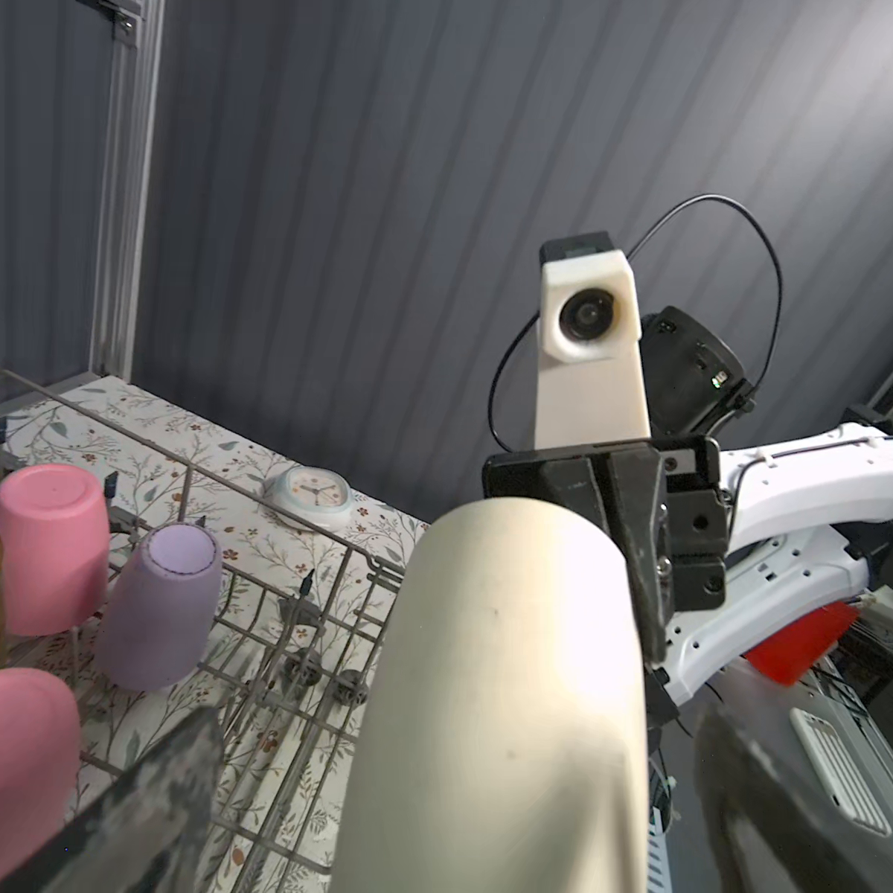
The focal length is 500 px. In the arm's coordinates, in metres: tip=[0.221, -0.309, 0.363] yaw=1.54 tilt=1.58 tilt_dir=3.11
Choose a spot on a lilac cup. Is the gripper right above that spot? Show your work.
Lilac cup: at (161, 609)
Spot straight below the gripper: (450, 740)
Error right in the picture ≈ -0.135 m
Error up in the picture ≈ 0.205 m
Picture right, in the arm's axes = (cos(yaw), sin(yaw)) = (cos(1.54), sin(1.54)) = (0.031, 1.000)
Picture up, in the arm's axes = (-sin(yaw), cos(yaw)) = (-1.000, 0.031)
Move = error right · picture right + error up · picture up = -0.135 · (0.031, 1.000) + 0.205 · (-1.000, 0.031) = (-0.209, -0.129) m
Target = tip + move = (0.221, -0.309) + (-0.209, -0.129) = (0.012, -0.438) m
Distance to move = √((-0.209)² + (-0.129)²) = 0.246 m
Lined up (within 0.02 m)? 0.246 ≥ 0.02, so no
